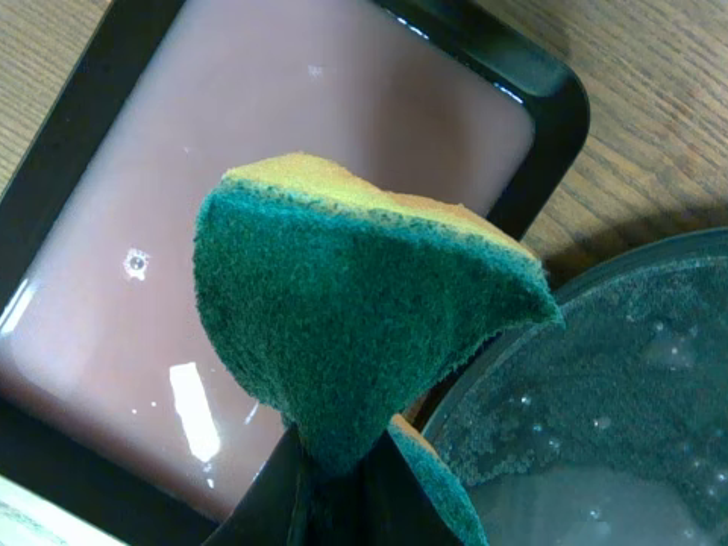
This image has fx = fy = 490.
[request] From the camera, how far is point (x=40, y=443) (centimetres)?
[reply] 22.9 centimetres
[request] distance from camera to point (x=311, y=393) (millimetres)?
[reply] 76 millimetres
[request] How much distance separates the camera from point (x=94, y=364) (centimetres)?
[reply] 23.5 centimetres
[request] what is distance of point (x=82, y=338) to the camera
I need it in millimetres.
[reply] 233 millimetres
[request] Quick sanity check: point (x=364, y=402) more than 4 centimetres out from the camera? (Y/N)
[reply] Y
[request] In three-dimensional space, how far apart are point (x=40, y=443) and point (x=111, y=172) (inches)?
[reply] 5.4 inches
